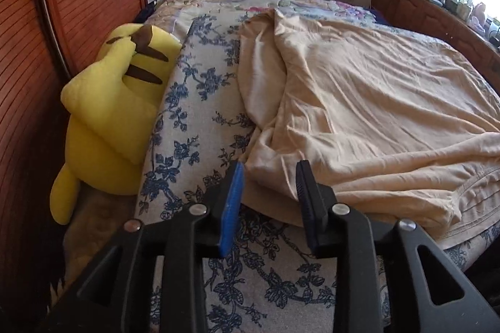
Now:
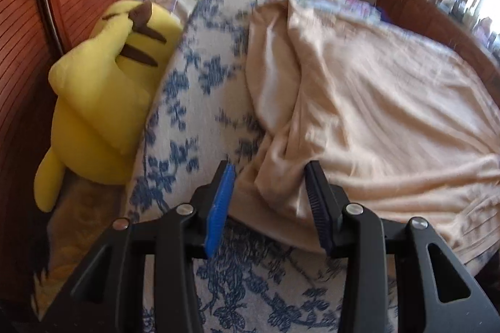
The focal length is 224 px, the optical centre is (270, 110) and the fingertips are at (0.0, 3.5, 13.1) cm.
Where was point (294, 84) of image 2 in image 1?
[280, 84]
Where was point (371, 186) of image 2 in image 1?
[356, 165]
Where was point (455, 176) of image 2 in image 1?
[449, 154]
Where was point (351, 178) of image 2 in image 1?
[336, 161]
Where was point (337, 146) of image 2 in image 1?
[320, 133]
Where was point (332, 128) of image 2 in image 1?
[315, 118]
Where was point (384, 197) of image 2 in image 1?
[371, 175]
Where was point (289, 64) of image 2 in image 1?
[276, 68]
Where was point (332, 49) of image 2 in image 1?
[315, 50]
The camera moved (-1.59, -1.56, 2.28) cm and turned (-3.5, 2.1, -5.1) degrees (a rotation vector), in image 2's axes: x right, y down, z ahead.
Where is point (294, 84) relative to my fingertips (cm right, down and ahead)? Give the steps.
Same point in image 1: (280, 84)
Lens distortion: small
Corrected for the turn = (280, 84) rotated by (3.5, -2.1, 5.1) degrees = (275, 71)
Shift in x = 275 − 294 = -19 px
Pixels from centre = 275 − 270 = 5 px
Depth = (focal length × move right − pixels from centre × move ahead) ÷ shift = (224 × (-1.59) − 5 × 2.28) ÷ (-19) = (-356.16 − 11.4) ÷ (-19) = -367.56 ÷ (-19) = 19.3 cm
Right of the camera = (x − centre x) × depth ÷ focal length = (294 − 270) × 19.3 ÷ 224 = 2.1 cm
Down from the camera = (y − centre y) × depth ÷ focal length = (84 − 110) × 19.3 ÷ 224 = -2.2 cm
Offset = (right, down, depth) − fingertips = (2.1, -2.2, 19.3) − (0.0, 3.5, 13.1) = (2.1, -5.7, 6.2) cm
If I closed now, would that point be between the fingertips? no
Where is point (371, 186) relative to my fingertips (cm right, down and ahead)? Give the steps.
Same point in image 1: (356, 165)
Lens distortion: too large to triangulate
Depth ≈ 13.7 cm
Right of the camera ≈ 7.0 cm
Down from the camera ≈ 5.3 cm
Offset = (right, down, depth) − fingertips = (7.0, 5.3, 13.7) − (0.0, 3.5, 13.1) = (7.0, 1.8, 0.6) cm
If I closed now, would that point be between the fingertips? no
